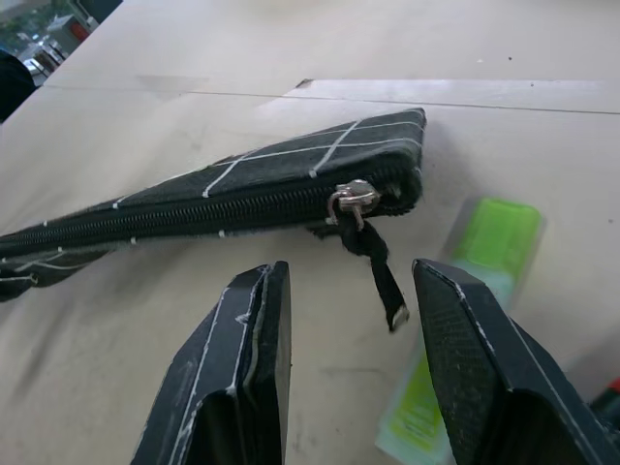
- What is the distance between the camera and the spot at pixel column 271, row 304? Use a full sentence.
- Seen from the camera, the spot at pixel column 271, row 304 lies at a depth of 7.3 centimeters.
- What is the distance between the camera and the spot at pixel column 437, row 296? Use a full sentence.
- Seen from the camera, the spot at pixel column 437, row 296 lies at a depth of 8.2 centimeters.
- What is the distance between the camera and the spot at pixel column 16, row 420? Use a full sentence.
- Seen from the camera, the spot at pixel column 16, row 420 lies at a depth of 19.9 centimeters.
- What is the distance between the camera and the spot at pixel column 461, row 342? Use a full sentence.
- Seen from the camera, the spot at pixel column 461, row 342 lies at a depth of 6.9 centimeters.
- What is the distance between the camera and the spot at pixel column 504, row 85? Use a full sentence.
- Seen from the camera, the spot at pixel column 504, row 85 lies at a depth of 19.8 centimeters.
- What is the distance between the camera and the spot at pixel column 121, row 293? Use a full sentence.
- Seen from the camera, the spot at pixel column 121, row 293 lies at a depth of 22.1 centimeters.
